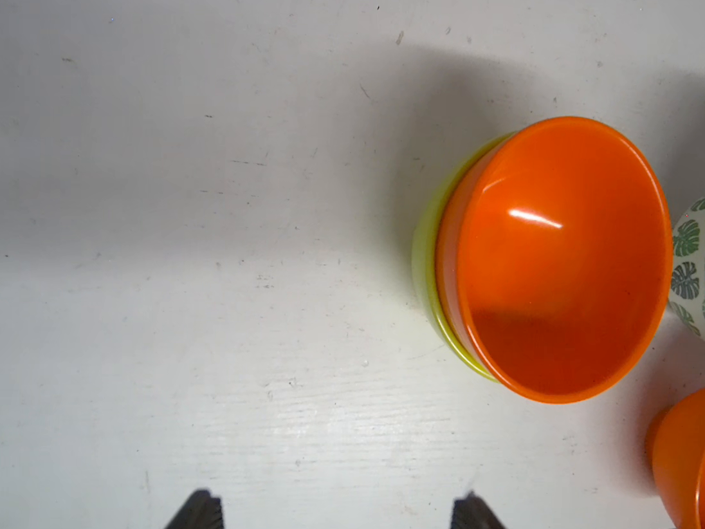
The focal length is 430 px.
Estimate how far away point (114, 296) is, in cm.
20.5
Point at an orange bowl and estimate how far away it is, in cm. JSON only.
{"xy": [552, 248], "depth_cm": 22.6}
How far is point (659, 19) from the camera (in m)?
0.285
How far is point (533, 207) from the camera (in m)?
0.223
